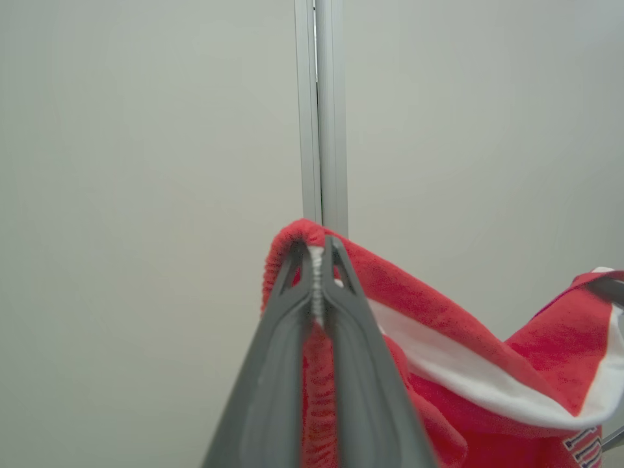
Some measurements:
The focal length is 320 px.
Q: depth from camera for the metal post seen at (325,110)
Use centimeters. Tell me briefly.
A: The estimated depth of the metal post seen at (325,110) from the camera is 43.1 centimeters.
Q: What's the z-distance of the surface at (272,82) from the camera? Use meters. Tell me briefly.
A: In camera coordinates, the surface at (272,82) has a depth of 0.397 meters.
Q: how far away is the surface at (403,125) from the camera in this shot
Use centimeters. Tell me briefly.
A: From where the picture was taken, the surface at (403,125) is about 47.5 centimeters away.
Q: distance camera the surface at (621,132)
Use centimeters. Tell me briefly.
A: In camera coordinates, the surface at (621,132) has a depth of 71.4 centimeters.
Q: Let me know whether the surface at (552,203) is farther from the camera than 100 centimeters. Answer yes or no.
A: no
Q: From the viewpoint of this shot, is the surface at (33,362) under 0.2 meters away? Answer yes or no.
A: no
